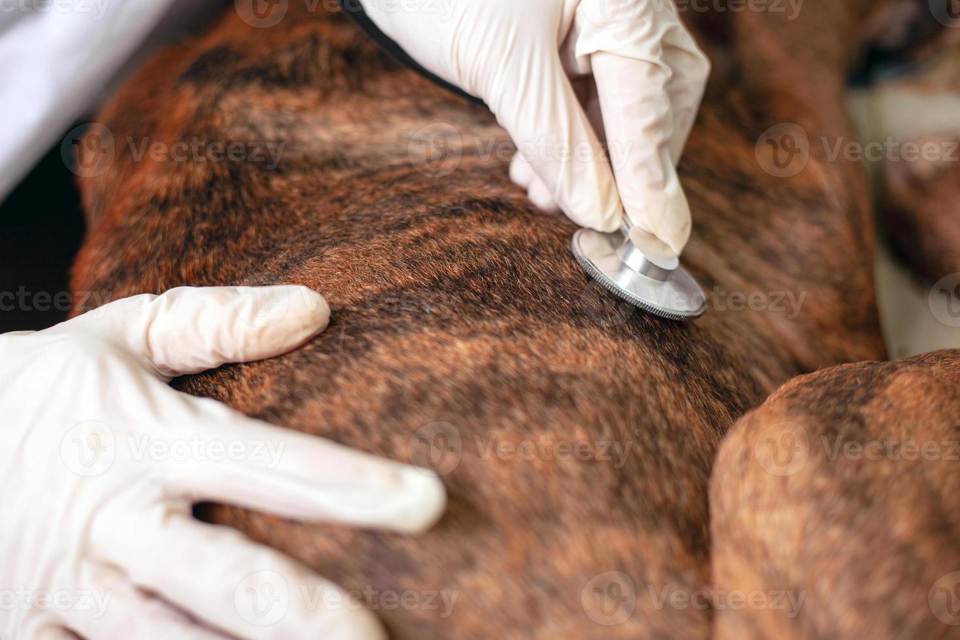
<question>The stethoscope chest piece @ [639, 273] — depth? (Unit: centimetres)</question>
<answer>27.8 centimetres.</answer>
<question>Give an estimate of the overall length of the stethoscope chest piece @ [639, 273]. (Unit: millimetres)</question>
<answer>44 millimetres.</answer>
